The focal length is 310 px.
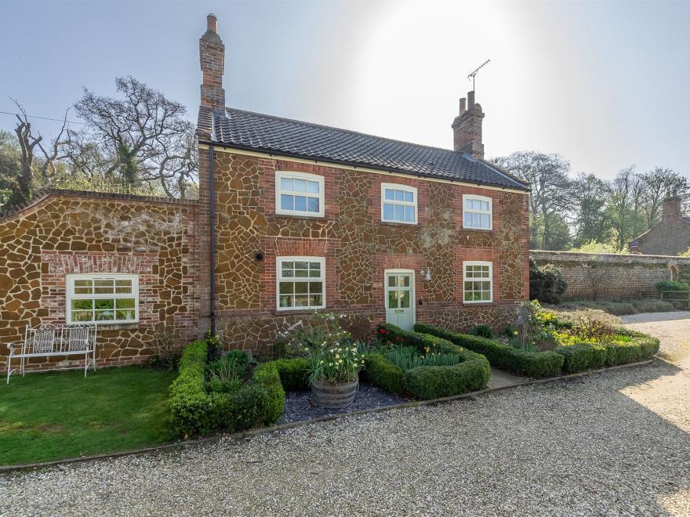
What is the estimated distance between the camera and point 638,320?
1542 cm

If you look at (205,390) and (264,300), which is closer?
(205,390)

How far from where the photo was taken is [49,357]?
7426mm

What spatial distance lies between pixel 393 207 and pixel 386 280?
2.54 meters

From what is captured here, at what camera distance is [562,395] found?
6473 mm

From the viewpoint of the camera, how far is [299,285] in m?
9.29

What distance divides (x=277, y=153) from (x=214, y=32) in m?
5.15

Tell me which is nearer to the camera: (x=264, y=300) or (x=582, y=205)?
(x=264, y=300)

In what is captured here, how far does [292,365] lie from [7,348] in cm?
681

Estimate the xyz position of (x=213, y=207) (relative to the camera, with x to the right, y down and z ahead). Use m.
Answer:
(-3.59, -1.40, 8.36)

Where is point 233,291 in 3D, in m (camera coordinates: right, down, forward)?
(-3.12, 0.93, 8.53)

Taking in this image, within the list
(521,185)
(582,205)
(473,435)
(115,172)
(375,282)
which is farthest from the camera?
(582,205)

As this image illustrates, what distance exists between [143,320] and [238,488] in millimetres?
6148

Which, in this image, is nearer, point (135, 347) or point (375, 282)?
point (135, 347)

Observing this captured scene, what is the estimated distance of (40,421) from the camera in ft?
16.6

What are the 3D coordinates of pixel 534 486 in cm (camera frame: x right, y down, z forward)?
(224, 271, 363)

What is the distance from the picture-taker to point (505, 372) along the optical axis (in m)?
7.93

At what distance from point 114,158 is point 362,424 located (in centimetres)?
2235

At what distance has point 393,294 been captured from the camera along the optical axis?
1066cm

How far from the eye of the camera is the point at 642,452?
4410mm

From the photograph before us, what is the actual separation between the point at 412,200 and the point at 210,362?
26.6 feet

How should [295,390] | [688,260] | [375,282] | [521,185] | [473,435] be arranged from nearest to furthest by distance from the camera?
[473,435] → [295,390] → [375,282] → [521,185] → [688,260]

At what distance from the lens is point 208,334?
8.31 metres
